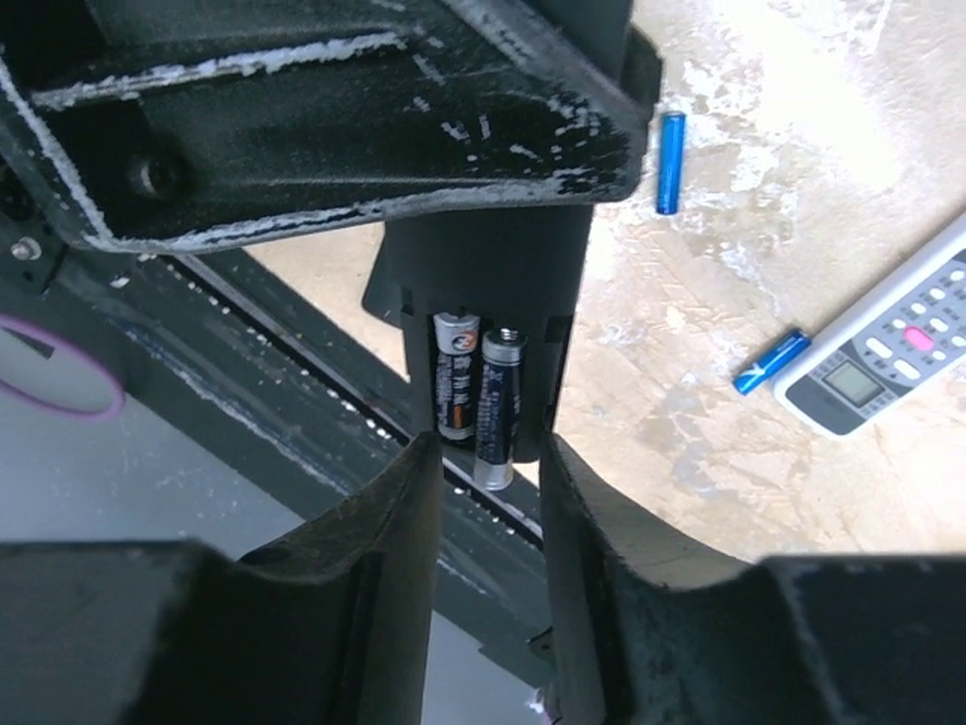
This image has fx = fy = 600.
Would a small move of the gripper to the camera's left take it farther from the white remote?
Answer: Yes
With 12 o'clock as straight ahead, which is closer to the direction of the blue battery at [793, 346] for a viewer in front of the camera looking back at it: 9 o'clock or 3 o'clock?
Answer: 9 o'clock
If the blue battery at [793, 346] were slid left in the camera's view with the gripper held still, would the two get closer?
Answer: Yes
